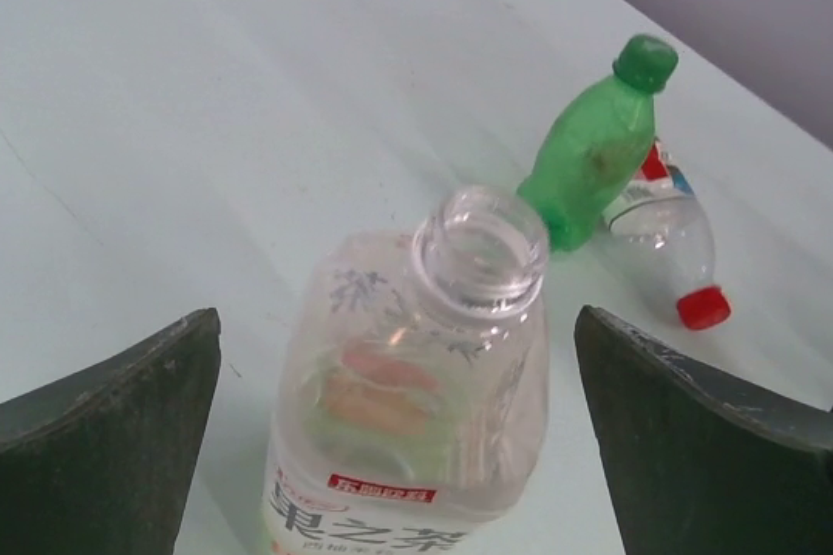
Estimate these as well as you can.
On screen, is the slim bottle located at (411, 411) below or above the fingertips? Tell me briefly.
The slim bottle located at (411, 411) appears below the fingertips in the image.
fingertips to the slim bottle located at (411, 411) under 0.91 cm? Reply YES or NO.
NO
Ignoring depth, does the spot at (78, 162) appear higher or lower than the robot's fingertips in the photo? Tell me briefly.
In the photo, the spot at (78, 162) appears higher than the robot's fingertips.
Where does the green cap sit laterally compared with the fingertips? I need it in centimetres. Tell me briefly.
13.4 cm right or so.
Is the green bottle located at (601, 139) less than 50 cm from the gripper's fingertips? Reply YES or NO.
YES
